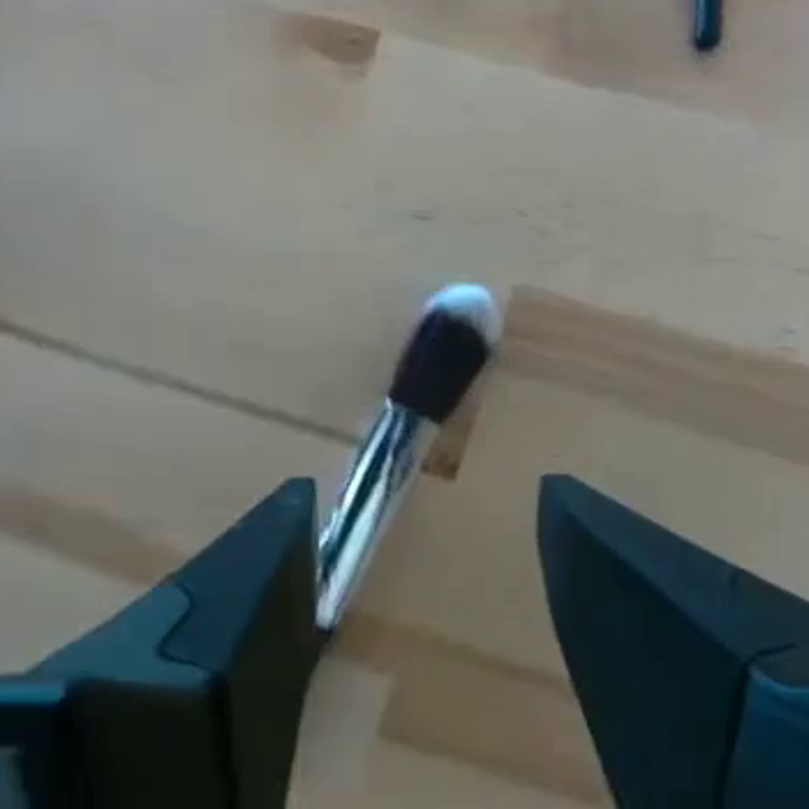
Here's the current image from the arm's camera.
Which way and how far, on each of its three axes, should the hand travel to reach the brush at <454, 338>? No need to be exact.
1 cm right, then 1 cm up, then 5 cm forward
